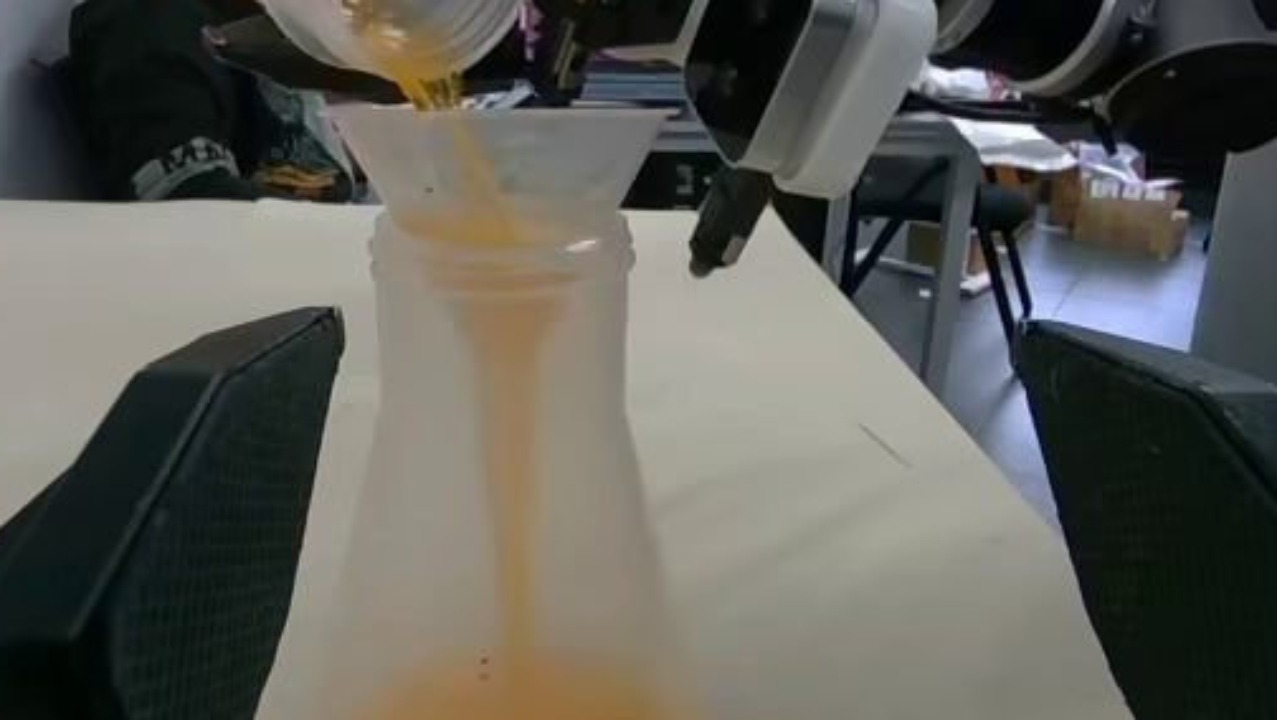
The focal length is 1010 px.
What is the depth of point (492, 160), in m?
0.150
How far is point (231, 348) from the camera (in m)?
0.082
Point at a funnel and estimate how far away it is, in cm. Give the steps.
Pixel: (546, 166)
Opposite edges: (368, 172), (634, 175)
Span in pixels = √((634 − 368)² + (175 − 172)²) = 266 px
Actual span ≈ 4.1 cm
Distance = focal length × actual span / span in pixels = 1010 × 4.1 / 266 = 15.6 cm
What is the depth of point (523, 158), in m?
0.151
